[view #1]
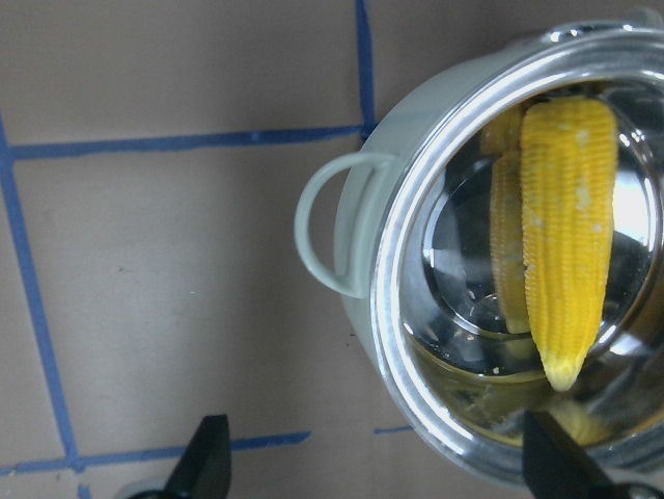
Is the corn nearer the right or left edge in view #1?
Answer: Right.
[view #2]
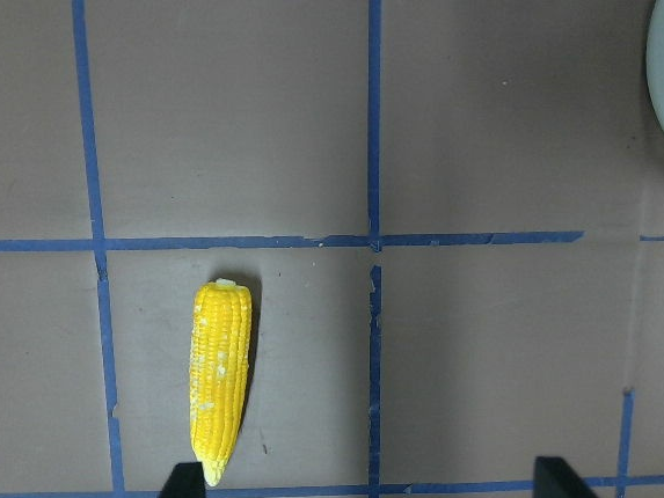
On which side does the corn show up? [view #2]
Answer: Left.
